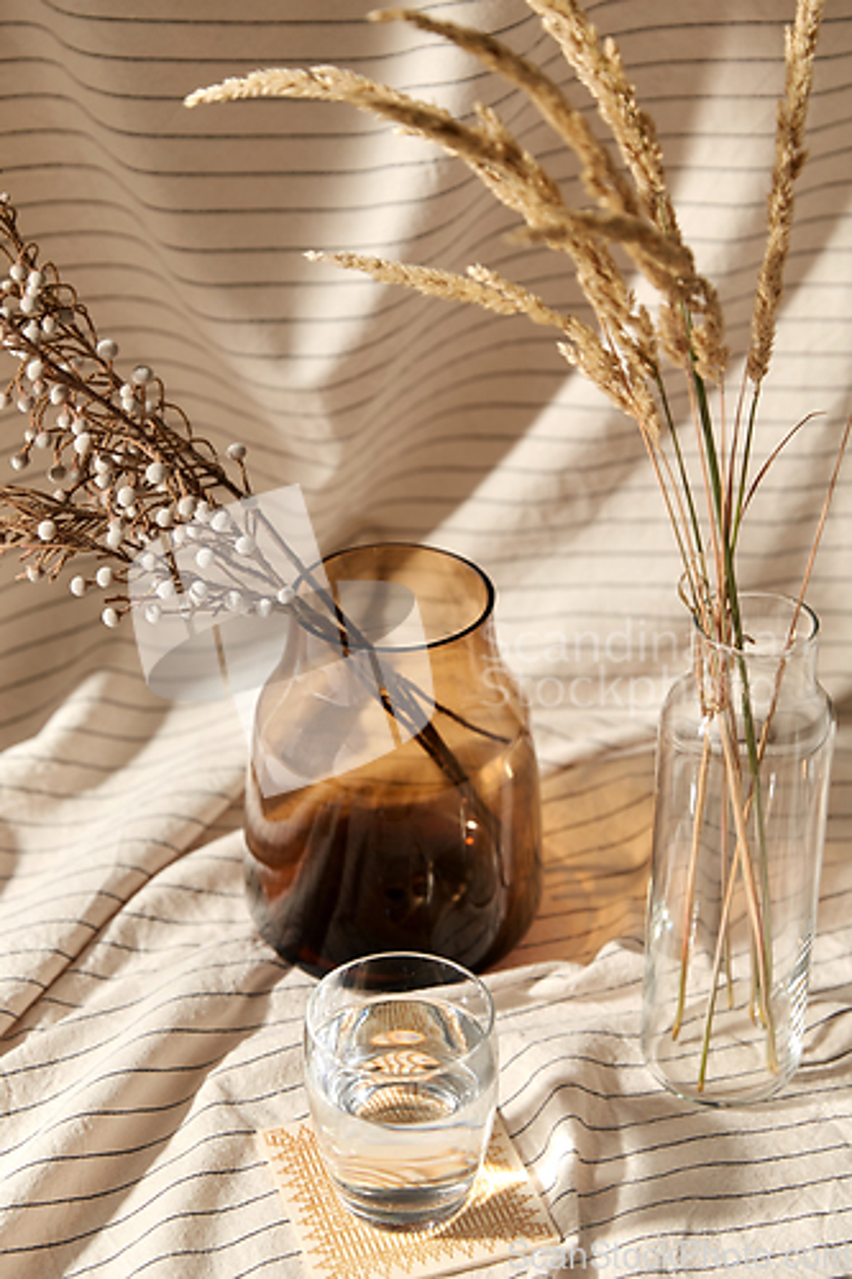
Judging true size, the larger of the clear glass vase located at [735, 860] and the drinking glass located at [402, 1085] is the clear glass vase.
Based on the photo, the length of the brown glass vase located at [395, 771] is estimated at 0.176 metres.
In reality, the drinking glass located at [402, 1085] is 0.075 metres wide.
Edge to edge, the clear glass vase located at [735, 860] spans 0.068 metres.
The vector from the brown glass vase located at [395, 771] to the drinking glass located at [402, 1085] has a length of 0.133 metres.
